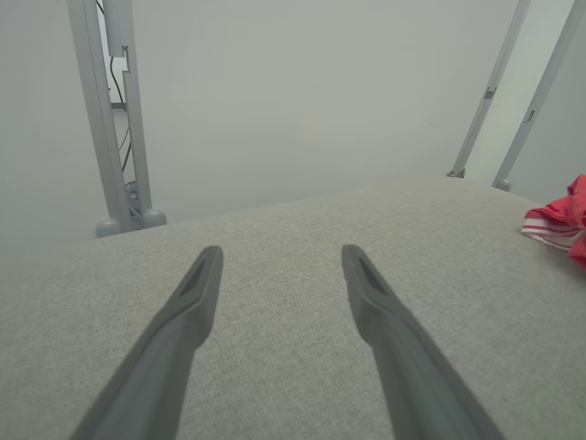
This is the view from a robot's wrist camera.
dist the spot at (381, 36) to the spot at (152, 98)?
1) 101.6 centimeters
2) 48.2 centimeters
2)
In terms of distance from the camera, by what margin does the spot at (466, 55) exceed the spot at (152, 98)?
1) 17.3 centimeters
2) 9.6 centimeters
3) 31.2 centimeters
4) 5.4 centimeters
3)
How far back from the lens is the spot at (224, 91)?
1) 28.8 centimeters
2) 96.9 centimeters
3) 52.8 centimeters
3)
